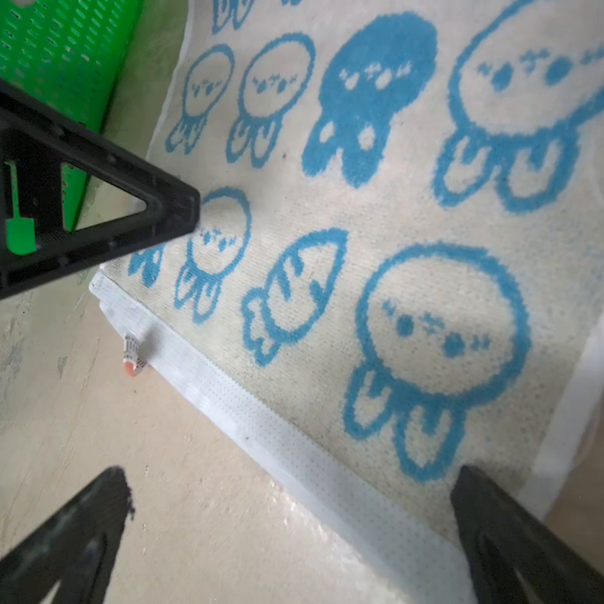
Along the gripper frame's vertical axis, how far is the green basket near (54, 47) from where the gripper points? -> up by 132 millimetres
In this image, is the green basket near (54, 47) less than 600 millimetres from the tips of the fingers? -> yes
